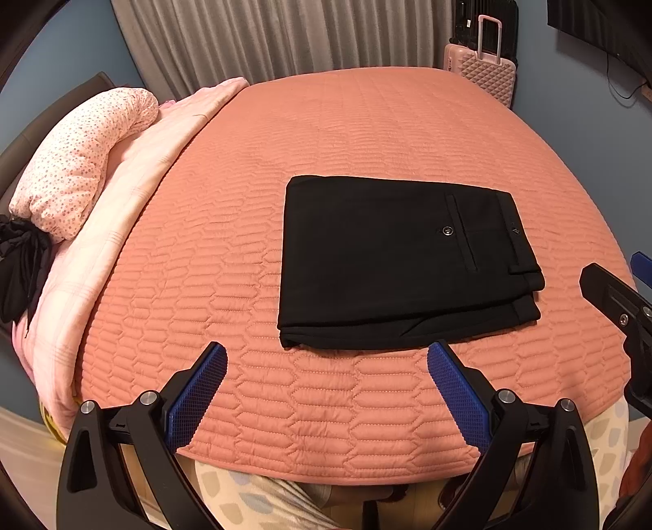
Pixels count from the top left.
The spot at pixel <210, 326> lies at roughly 31 cm from the camera.
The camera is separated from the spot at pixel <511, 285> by 25 cm.
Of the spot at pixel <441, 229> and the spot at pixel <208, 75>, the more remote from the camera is the spot at pixel <208, 75>.
